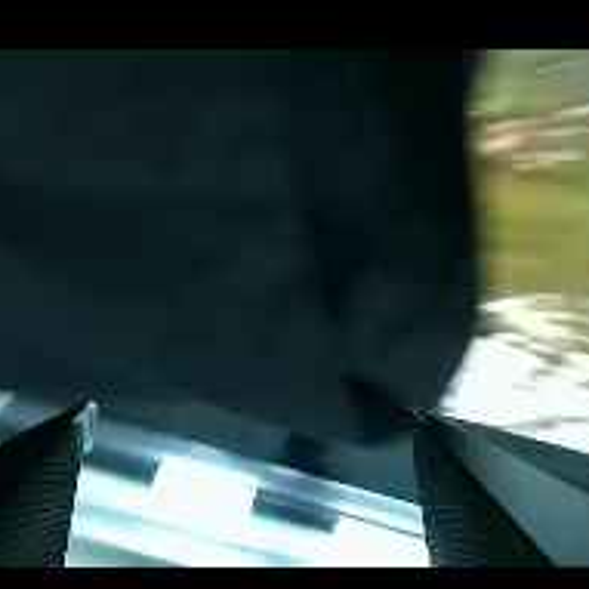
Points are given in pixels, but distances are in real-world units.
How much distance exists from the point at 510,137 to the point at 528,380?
0.092 meters

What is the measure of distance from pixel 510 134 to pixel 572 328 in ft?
0.252

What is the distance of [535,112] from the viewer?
0.261m

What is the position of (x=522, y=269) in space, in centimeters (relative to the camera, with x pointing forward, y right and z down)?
(27.3, 8.5, -0.9)

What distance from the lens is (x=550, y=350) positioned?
0.912 ft

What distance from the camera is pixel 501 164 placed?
10.43 inches

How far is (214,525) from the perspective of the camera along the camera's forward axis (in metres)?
0.295

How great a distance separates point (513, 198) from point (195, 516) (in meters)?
0.180

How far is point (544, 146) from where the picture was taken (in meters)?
0.264

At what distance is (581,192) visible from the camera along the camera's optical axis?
0.267 meters

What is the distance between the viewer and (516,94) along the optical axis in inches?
10.19

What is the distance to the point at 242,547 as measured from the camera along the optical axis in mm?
294

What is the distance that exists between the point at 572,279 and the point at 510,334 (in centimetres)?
3.0

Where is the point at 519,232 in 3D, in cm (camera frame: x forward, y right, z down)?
(27.0, 8.3, -2.2)

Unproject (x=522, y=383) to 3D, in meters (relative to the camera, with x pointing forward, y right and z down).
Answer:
(0.280, 0.089, 0.035)

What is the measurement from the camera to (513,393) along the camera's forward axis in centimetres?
28.1

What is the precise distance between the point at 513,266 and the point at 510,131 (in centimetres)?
4.9
